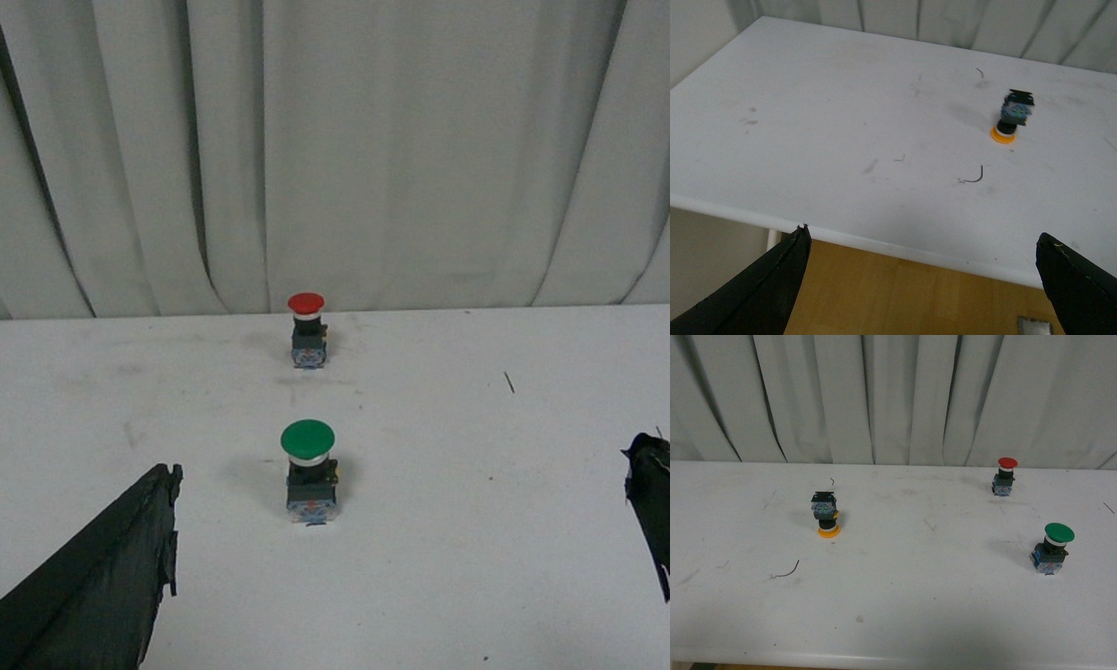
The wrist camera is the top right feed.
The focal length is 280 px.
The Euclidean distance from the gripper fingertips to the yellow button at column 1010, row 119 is 351 mm.
